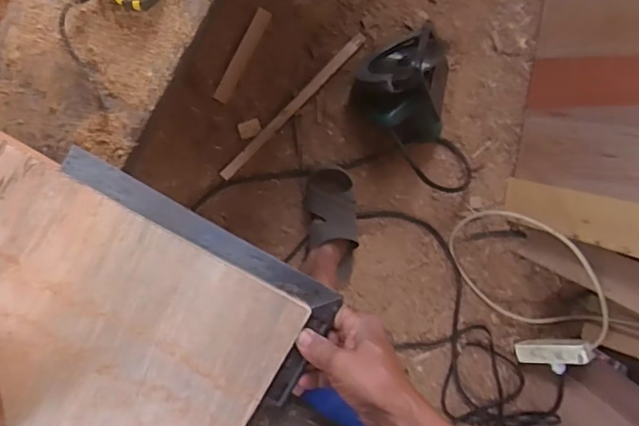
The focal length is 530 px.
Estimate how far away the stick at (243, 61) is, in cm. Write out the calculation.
Edge pixels: (266, 10), (218, 101)
Real size ≈ 23.0 cm
Size in pixels = √((266 - 218)² + (101 - 10)²) = 103 px
Depth = focal length × real size / size in pixels = 530 × 23.0 / 103 = 118.3 cm
